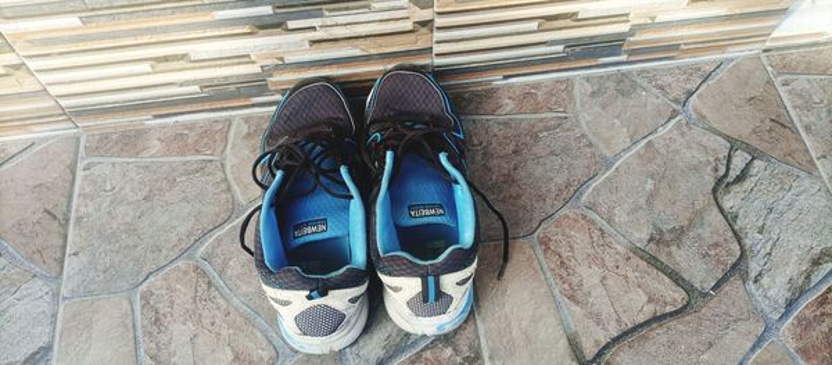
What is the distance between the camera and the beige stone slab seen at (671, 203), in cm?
74.4 cm
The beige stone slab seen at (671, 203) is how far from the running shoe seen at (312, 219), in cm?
38.1 cm
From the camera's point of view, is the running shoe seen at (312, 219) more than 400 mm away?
yes
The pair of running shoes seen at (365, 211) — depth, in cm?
66.8 cm
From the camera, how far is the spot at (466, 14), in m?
0.724 m
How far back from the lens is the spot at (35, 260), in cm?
73.0 cm
